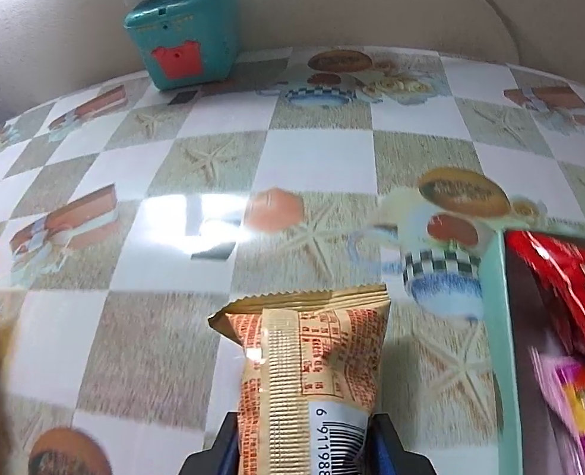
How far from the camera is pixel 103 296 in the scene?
168mm

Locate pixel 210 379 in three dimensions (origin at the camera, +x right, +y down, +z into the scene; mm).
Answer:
(-34, 56, 136)

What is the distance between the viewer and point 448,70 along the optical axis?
0.278 meters

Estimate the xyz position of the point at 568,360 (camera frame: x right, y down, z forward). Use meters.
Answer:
(0.102, 0.038, 0.100)

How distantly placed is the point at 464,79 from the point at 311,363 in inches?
11.17

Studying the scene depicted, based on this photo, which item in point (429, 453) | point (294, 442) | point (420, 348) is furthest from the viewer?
point (420, 348)

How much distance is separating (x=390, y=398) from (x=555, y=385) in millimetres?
64

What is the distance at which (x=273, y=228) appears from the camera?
182 mm

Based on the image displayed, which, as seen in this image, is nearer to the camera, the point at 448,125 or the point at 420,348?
the point at 420,348

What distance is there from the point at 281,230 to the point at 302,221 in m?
0.012

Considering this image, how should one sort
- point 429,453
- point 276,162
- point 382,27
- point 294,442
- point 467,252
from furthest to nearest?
1. point 382,27
2. point 276,162
3. point 467,252
4. point 429,453
5. point 294,442

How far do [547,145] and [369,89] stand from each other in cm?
14.0

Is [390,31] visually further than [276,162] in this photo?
Yes

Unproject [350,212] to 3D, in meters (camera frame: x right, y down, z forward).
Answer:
(0.029, -0.013, 0.184)

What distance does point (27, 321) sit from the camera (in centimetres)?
16.5

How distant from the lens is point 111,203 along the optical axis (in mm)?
212

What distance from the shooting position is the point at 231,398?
0.130 meters

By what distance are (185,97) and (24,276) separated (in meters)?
0.190

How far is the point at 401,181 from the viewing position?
197mm

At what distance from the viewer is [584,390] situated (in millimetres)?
86

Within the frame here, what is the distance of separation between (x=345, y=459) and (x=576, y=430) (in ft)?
0.261

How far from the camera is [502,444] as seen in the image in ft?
0.325

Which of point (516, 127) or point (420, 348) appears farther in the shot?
point (516, 127)
